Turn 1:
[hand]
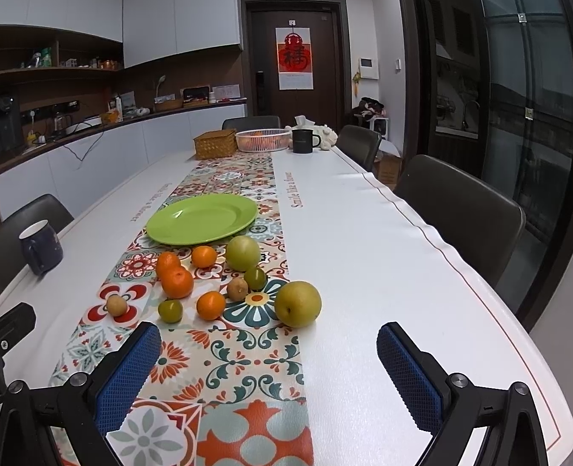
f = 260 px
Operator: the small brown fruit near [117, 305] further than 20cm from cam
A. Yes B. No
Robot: A
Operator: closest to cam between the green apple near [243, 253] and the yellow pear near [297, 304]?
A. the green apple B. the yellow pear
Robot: B
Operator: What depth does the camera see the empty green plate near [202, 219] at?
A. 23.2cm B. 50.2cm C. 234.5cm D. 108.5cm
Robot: B
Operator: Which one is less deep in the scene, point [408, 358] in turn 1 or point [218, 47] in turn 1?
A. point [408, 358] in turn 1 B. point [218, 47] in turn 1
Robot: A
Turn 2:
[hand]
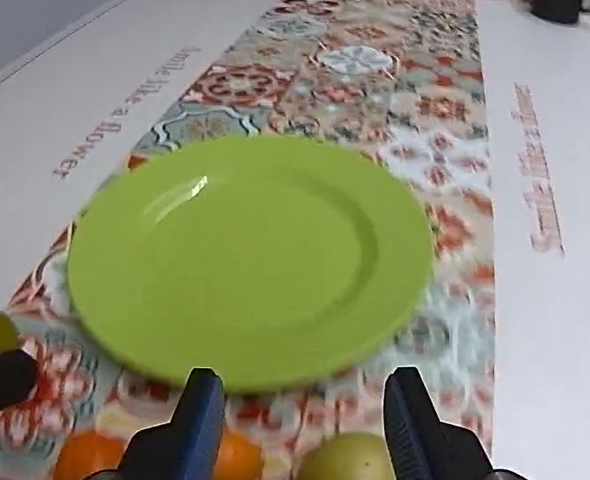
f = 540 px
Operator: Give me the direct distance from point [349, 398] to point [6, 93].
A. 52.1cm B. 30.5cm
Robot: A
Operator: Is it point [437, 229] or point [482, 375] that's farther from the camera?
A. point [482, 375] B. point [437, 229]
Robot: B
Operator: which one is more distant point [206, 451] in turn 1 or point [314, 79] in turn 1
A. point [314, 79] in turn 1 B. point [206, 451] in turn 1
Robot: A
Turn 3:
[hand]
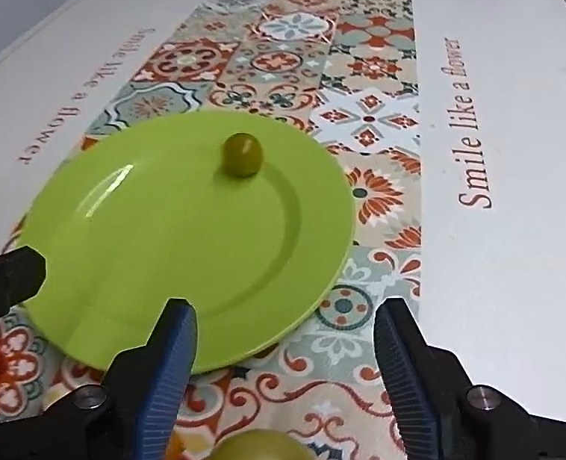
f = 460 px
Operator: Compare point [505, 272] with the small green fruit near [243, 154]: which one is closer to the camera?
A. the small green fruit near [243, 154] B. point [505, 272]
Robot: B
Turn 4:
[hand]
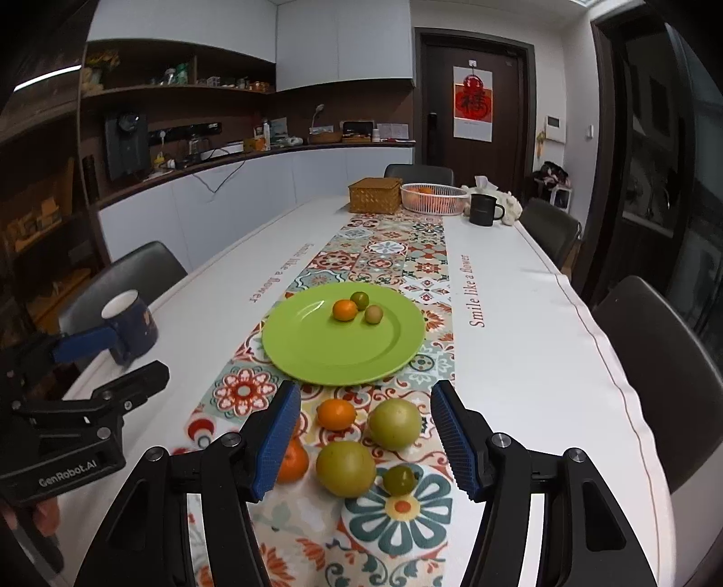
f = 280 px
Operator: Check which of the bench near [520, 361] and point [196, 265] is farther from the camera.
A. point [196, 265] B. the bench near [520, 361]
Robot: A
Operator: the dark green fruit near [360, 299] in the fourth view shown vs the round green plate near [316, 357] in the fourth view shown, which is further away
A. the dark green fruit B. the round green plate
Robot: A
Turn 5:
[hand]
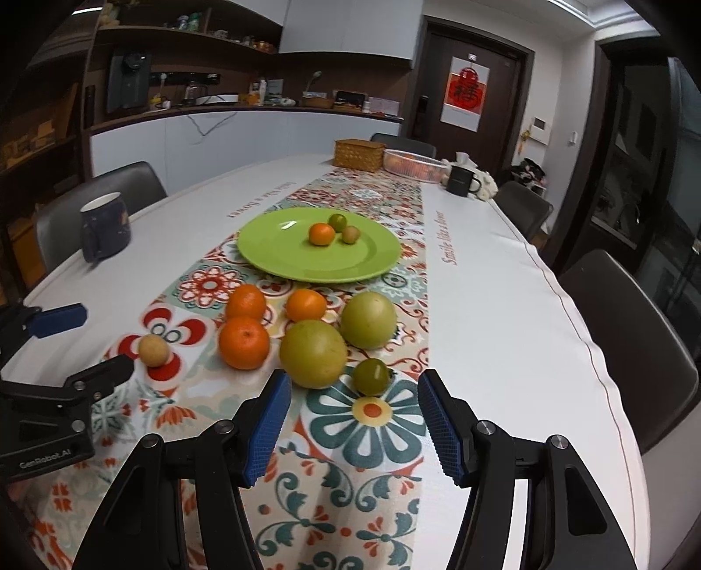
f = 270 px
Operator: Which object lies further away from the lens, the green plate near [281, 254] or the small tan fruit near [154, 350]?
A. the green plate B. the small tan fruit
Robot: A
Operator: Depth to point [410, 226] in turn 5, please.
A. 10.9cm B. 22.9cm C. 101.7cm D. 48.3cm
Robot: D
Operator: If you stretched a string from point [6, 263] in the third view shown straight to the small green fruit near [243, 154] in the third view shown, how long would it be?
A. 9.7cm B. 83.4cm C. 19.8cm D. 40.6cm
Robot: C
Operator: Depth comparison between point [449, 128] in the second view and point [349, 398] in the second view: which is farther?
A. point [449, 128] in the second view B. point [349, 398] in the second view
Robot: A
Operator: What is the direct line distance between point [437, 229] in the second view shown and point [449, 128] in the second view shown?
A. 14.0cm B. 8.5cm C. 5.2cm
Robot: A
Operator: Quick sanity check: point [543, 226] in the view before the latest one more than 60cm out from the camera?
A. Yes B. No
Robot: A
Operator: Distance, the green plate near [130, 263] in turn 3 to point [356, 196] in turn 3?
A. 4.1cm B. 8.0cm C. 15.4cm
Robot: C
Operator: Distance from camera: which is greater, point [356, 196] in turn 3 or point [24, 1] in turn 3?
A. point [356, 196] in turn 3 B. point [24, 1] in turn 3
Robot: B
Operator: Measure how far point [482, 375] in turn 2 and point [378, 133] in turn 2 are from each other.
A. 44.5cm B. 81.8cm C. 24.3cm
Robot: C
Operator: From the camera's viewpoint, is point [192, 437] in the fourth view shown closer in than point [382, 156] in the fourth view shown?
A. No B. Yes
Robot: B
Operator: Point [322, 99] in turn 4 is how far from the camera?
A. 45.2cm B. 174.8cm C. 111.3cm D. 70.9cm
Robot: B
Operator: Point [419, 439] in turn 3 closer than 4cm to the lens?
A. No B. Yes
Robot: A
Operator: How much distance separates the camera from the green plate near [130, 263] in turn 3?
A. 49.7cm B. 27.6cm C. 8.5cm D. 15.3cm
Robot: B
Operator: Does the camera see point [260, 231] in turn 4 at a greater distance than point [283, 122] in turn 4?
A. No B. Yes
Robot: A
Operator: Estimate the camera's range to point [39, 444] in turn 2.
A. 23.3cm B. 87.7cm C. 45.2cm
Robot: A
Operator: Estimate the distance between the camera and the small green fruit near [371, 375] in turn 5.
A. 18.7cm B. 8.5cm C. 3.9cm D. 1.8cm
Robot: A
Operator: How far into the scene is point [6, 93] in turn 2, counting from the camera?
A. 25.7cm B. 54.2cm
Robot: B
